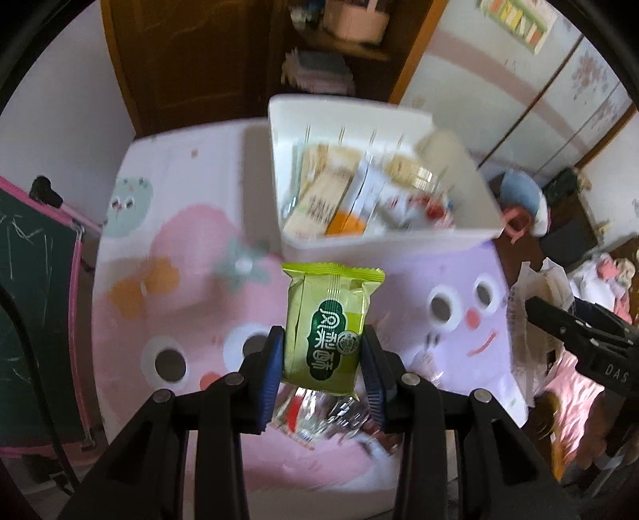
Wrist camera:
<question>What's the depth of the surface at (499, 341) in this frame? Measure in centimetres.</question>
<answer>31.4 cm</answer>
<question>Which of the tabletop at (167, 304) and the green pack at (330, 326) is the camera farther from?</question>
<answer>The tabletop</answer>
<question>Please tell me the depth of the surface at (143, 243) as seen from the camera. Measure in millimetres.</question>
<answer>274 mm</answer>
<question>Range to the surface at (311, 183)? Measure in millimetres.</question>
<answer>307 mm</answer>
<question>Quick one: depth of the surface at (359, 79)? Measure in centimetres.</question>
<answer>80.9 cm</answer>
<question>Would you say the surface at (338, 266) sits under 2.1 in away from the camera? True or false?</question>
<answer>False</answer>
